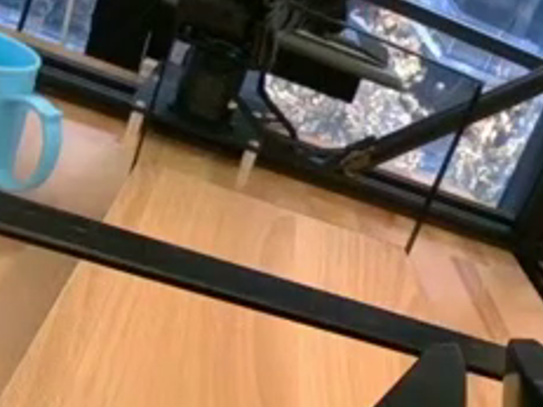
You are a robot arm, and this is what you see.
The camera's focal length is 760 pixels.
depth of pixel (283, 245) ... 0.480 metres
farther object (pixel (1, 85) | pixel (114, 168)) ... Pixel (114, 168)
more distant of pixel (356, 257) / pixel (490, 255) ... Pixel (490, 255)
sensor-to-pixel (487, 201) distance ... 0.844 metres
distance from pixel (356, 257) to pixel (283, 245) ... 0.056 metres
